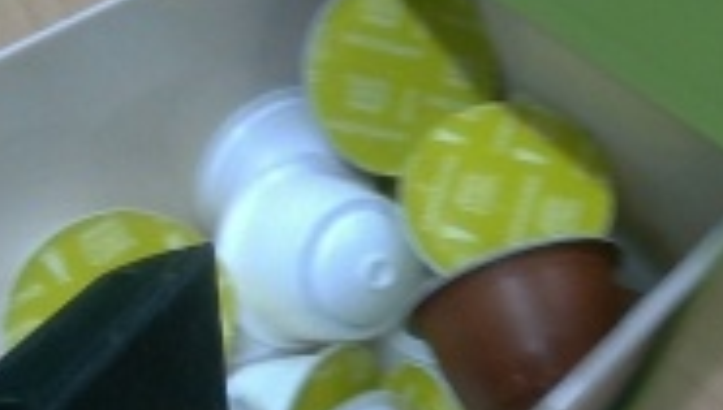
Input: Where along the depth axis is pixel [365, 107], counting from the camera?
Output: 0.221 m.
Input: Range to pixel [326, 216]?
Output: 0.211 m.
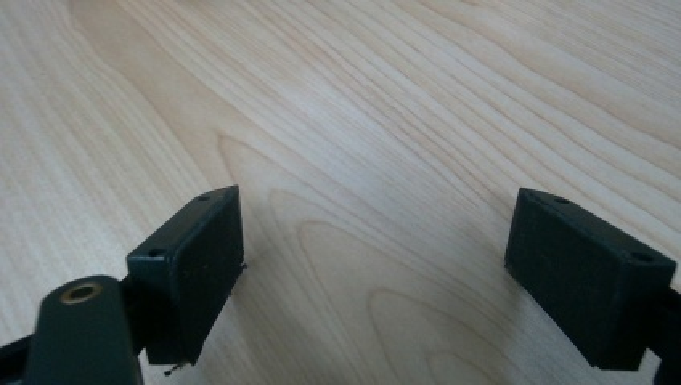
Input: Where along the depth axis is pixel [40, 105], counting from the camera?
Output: 0.137 m.
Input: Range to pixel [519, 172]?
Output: 0.120 m.
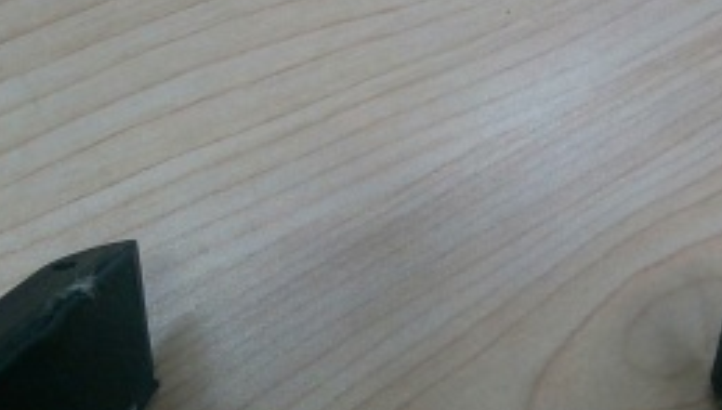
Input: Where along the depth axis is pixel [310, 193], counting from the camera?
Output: 0.119 m.
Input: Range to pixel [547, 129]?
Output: 0.125 m.
